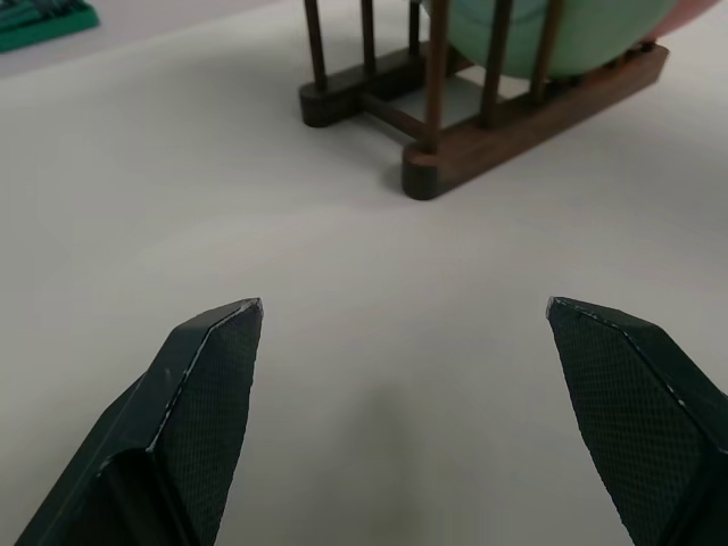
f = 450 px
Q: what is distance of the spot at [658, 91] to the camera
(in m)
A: The distance between the lens and the spot at [658, 91] is 0.28 m.
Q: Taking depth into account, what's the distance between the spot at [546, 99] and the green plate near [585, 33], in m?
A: Measured in 3D, the distance from the spot at [546, 99] to the green plate near [585, 33] is 0.04 m.
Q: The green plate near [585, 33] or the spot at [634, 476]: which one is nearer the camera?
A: In the depth comparison of the green plate near [585, 33] and the spot at [634, 476], the closer one is the spot at [634, 476].
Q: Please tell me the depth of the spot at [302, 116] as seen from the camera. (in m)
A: Measured from the camera, the spot at [302, 116] is 0.27 m away.
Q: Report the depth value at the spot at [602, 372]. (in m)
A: Relative to the camera, the spot at [602, 372] sits at a depth of 0.08 m.
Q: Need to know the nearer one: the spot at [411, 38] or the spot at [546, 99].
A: In this photo, of the spot at [411, 38] and the spot at [546, 99], the one closer to the camera is the spot at [546, 99].
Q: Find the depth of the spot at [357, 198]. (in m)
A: The estimated depth of the spot at [357, 198] from the camera is 0.21 m.
